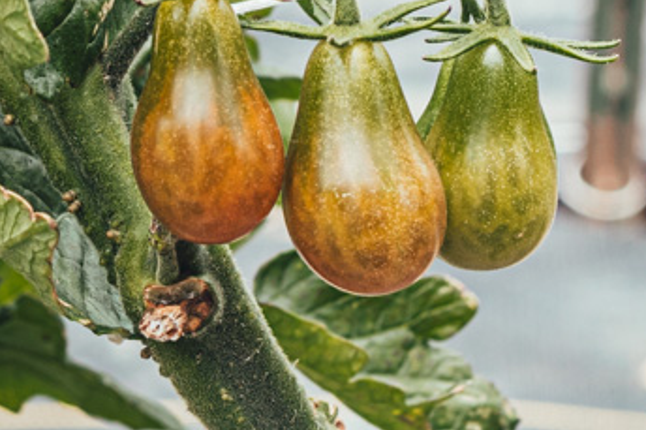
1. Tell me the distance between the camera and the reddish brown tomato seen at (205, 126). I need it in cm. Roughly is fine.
39 cm.
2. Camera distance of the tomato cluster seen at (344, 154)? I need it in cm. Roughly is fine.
39 cm.
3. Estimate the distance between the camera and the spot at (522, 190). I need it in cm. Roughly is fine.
40 cm.
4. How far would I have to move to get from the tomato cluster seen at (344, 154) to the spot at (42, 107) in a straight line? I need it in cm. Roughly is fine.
6 cm.
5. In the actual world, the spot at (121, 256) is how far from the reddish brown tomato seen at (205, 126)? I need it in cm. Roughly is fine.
5 cm.
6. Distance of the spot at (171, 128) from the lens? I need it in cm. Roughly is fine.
39 cm.
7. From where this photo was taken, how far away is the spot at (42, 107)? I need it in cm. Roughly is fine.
42 cm.
